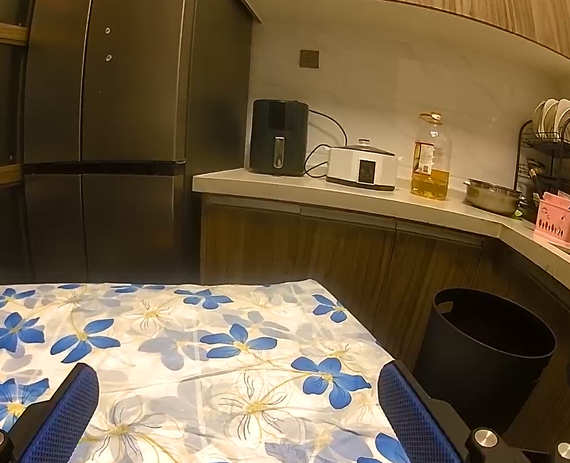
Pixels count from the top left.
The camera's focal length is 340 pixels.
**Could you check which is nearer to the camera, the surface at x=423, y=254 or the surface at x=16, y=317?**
The surface at x=16, y=317 is nearer.

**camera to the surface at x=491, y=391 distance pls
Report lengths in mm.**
Its depth is about 351mm.

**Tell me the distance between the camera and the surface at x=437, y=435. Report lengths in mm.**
Around 70mm.

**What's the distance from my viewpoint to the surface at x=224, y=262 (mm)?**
I'd say 1106mm.

